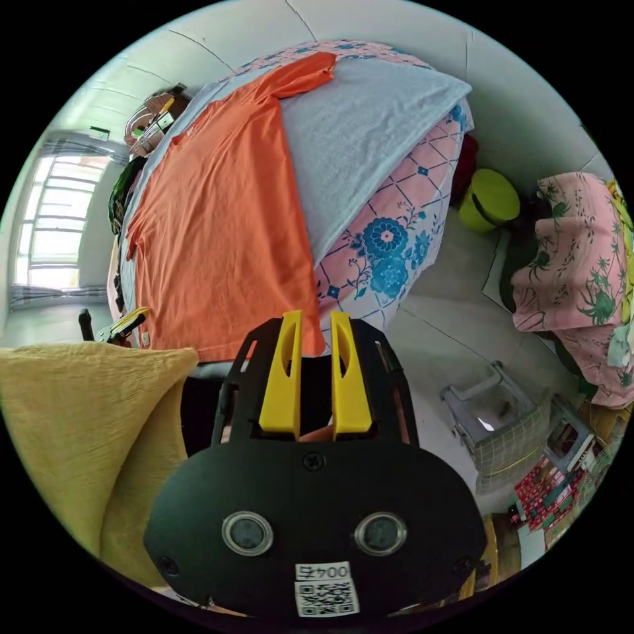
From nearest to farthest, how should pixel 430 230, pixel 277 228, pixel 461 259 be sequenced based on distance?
pixel 430 230 < pixel 277 228 < pixel 461 259

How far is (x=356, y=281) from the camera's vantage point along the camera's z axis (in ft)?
0.56

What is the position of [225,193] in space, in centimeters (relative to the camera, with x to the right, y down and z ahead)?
(-13.7, -18.9, 21.5)

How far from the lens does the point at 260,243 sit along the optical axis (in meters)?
0.19

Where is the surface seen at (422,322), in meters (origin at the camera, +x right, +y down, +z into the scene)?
(0.491, 0.004, 0.792)

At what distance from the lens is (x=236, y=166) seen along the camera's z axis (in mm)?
202

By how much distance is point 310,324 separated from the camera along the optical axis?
0.18 m

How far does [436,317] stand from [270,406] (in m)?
0.91

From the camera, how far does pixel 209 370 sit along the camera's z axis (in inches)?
10.22

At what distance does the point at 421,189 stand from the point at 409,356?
82.7 cm

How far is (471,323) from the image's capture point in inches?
27.95

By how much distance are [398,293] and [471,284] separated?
2.777 ft

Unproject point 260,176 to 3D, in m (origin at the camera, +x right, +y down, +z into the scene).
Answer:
(-0.072, -0.182, 0.183)

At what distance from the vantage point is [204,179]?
23.4cm

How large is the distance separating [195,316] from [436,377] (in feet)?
3.27

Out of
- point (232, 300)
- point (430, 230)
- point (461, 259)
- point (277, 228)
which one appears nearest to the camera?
point (430, 230)

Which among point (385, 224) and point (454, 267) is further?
point (454, 267)

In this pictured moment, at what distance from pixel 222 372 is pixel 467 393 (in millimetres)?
965

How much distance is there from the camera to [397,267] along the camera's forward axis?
16.1 cm

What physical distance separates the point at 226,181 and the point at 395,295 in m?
0.29

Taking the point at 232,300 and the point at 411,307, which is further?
the point at 411,307

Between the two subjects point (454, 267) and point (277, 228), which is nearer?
point (277, 228)

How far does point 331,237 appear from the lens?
0.17 meters
